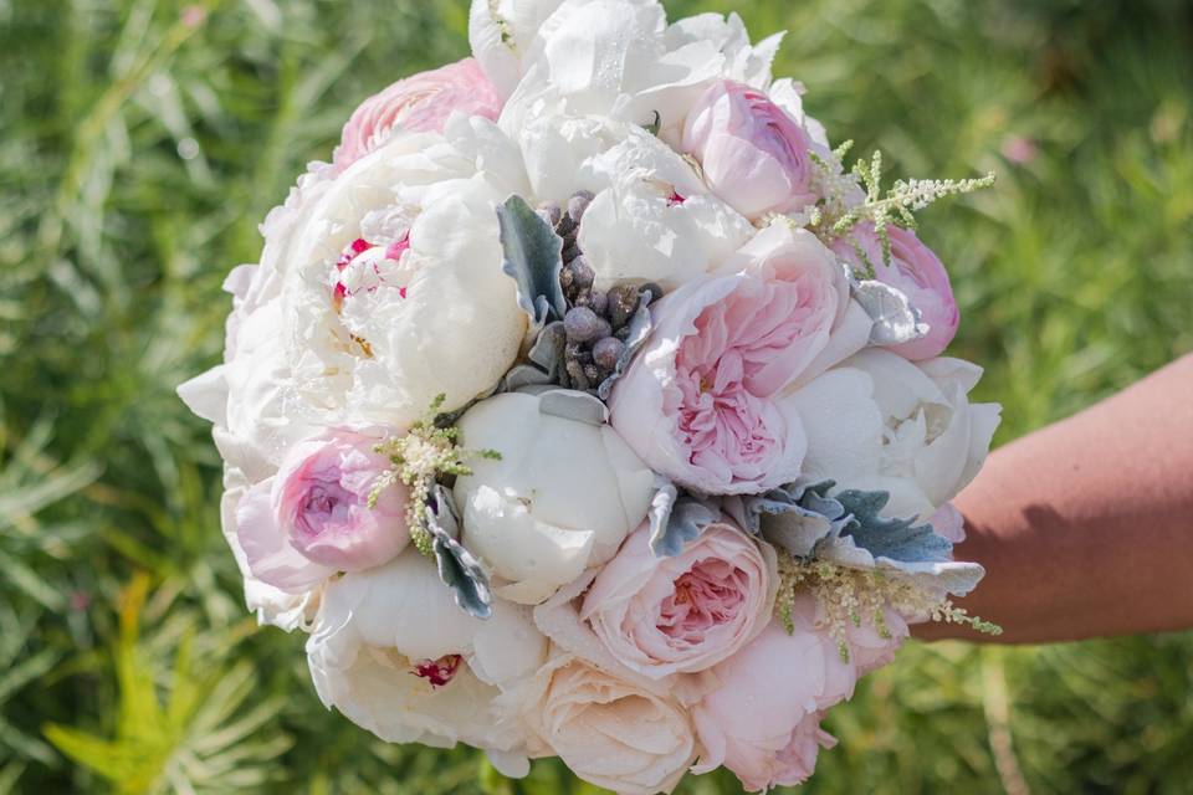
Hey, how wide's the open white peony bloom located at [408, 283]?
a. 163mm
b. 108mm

b

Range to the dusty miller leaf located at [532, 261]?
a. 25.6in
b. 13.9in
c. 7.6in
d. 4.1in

a

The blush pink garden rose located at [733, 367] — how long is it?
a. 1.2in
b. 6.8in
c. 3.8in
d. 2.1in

c

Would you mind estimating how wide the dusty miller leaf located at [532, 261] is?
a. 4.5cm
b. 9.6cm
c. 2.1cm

c

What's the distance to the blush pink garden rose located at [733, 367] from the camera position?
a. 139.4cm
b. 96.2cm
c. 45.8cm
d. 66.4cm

d

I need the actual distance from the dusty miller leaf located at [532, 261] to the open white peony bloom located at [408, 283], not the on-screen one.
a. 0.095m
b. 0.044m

b

